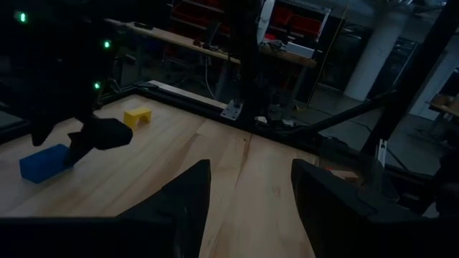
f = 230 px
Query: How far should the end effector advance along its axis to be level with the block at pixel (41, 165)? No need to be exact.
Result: 0.20 m or so.
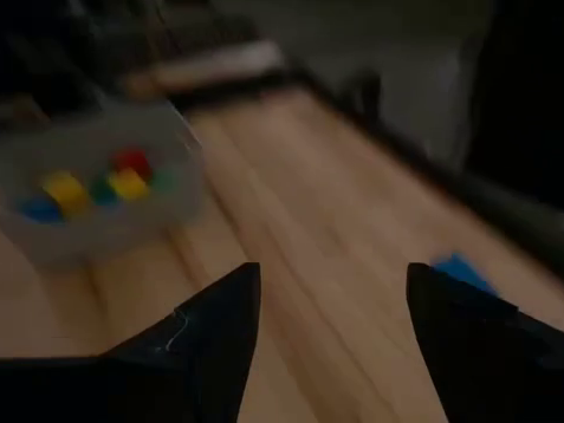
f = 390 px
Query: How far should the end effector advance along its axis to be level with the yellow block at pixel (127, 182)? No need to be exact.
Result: 0.30 m or so.
